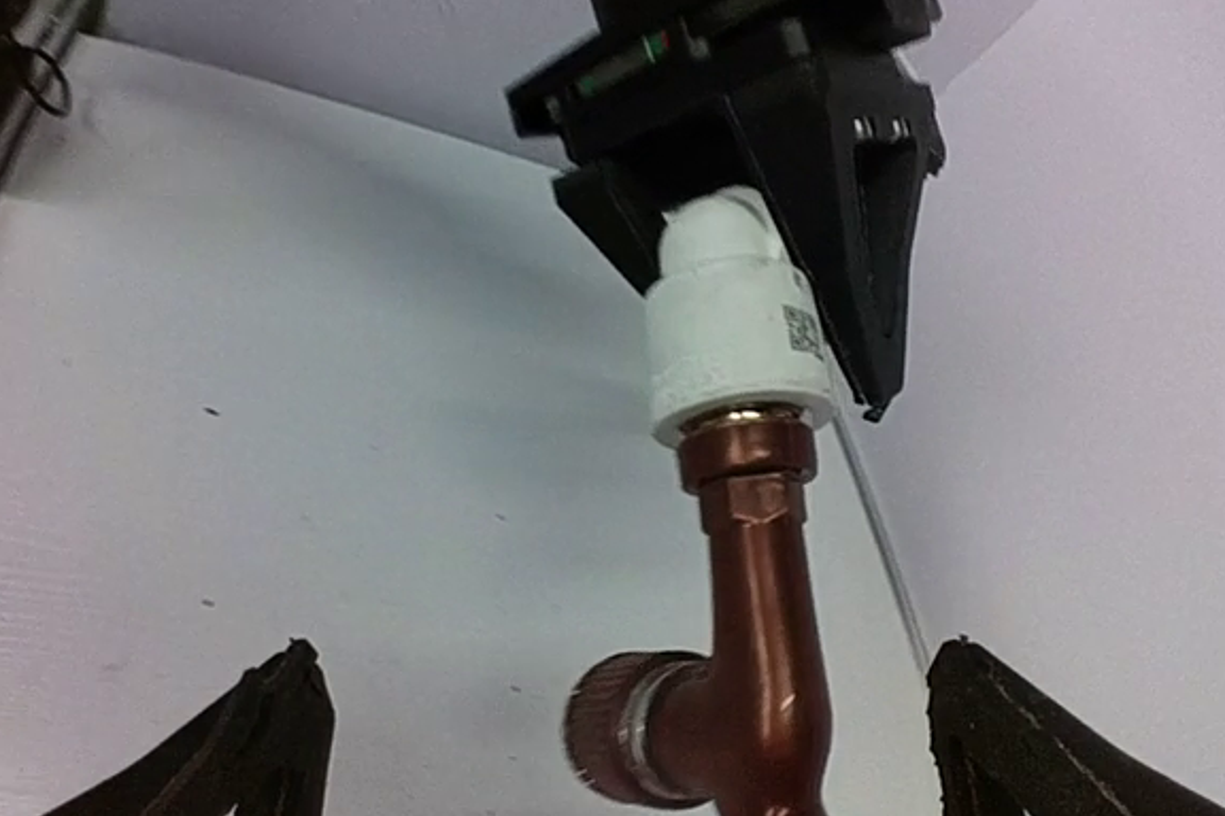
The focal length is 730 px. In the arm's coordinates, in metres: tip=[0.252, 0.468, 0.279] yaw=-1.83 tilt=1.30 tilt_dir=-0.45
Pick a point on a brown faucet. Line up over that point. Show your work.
Brown faucet: pixel (758, 608)
Where the gripper would land: (276, 805)
Offset right in the picture ≈ 0.027 m
Offset up in the picture ≈ 0.021 m
Picture right, in the arm's axes = (cos(yaw), sin(yaw)) = (cos(-1.83), sin(-1.83)) = (-0.256, -0.967)
Picture up, in the arm's axes = (-sin(yaw), cos(yaw)) = (0.967, -0.256)
Move = offset right × picture right + offset up × picture up = 0.027 × (-0.256, -0.967) + 0.021 × (0.967, -0.256) = (0.013, -0.031) m
New position = tip + move = (0.252, 0.468) + (0.013, -0.031) = (0.265, 0.437) m
Distance to move = √(0.013² + (-0.031)²) = 0.034 m
Lined up already (within 0.02 m)? 0.034 ≥ 0.02, so no
